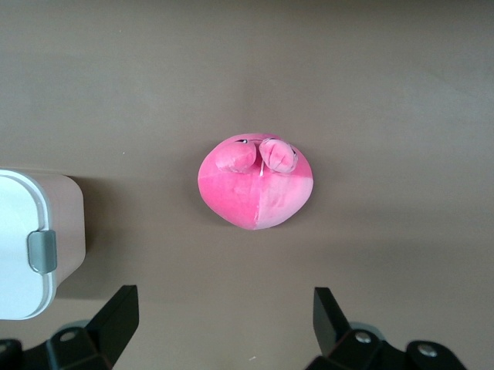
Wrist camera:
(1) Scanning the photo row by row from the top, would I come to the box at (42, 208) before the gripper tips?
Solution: Yes
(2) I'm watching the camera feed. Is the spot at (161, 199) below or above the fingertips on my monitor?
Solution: Above
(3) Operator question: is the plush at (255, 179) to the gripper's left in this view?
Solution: No
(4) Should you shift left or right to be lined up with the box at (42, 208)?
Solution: Left
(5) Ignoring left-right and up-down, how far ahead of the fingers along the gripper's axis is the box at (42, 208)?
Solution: ~27.4 cm
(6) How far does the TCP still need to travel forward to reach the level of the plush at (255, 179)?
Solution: ~26.9 cm
